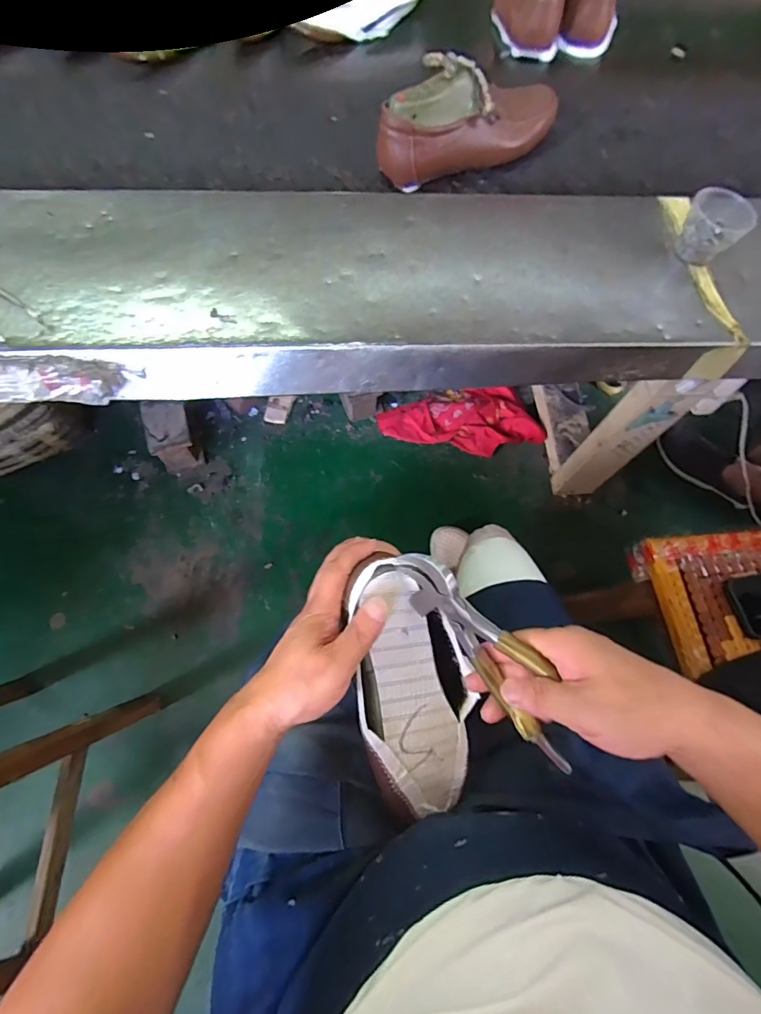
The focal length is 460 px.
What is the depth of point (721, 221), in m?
0.477
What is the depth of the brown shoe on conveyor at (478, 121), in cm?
57.2
